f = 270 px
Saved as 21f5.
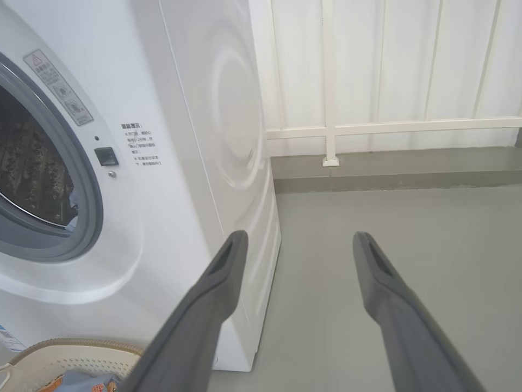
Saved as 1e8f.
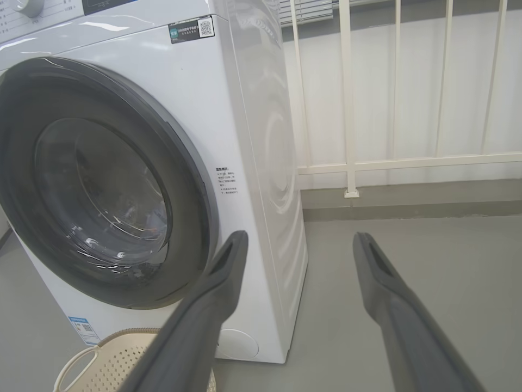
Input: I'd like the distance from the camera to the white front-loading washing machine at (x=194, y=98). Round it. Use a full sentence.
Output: From the lens, the white front-loading washing machine at (x=194, y=98) is about 42 centimetres away.
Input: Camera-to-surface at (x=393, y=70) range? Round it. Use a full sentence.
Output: Along the camera's viewing axis, the surface at (x=393, y=70) is 116 centimetres out.
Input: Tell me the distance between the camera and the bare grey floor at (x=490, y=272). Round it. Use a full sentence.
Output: The camera sees the bare grey floor at (x=490, y=272) at a depth of 75 centimetres.
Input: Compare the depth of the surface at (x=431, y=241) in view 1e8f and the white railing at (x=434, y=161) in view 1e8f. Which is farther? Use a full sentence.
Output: Between the surface at (x=431, y=241) in view 1e8f and the white railing at (x=434, y=161) in view 1e8f, the more distant from the lens is the white railing at (x=434, y=161) in view 1e8f.
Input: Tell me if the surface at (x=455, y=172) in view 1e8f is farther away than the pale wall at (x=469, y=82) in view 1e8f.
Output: Yep.
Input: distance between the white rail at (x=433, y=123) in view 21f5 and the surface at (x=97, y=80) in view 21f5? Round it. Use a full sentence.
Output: The white rail at (x=433, y=123) in view 21f5 and the surface at (x=97, y=80) in view 21f5 sit about 119 centimetres from each other.
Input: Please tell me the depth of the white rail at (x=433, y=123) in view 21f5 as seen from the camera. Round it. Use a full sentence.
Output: The white rail at (x=433, y=123) in view 21f5 lies at roughly 106 centimetres from the camera.
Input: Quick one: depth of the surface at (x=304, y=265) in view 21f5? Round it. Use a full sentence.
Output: The scene depth at the surface at (x=304, y=265) in view 21f5 is 77 centimetres.
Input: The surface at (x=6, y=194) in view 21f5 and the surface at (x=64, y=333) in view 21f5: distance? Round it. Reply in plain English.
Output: Straight-line distance, the surface at (x=6, y=194) in view 21f5 to the surface at (x=64, y=333) in view 21f5: 29 centimetres.
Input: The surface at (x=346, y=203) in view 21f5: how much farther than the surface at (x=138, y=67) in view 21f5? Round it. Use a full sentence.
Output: The range offset of the surface at (x=346, y=203) in view 21f5 beyond the surface at (x=138, y=67) in view 21f5 is 78 centimetres.
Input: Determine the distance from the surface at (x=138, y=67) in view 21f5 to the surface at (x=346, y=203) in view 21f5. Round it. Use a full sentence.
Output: The surface at (x=138, y=67) in view 21f5 and the surface at (x=346, y=203) in view 21f5 are 92 centimetres apart.
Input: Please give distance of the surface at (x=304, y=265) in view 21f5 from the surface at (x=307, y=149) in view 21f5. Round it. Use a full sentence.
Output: The real-world distance between the surface at (x=304, y=265) in view 21f5 and the surface at (x=307, y=149) in view 21f5 is approximately 69 centimetres.
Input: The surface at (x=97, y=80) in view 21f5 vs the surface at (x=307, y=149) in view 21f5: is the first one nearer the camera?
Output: Yep.
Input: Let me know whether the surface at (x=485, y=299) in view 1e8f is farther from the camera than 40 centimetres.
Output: Yep.
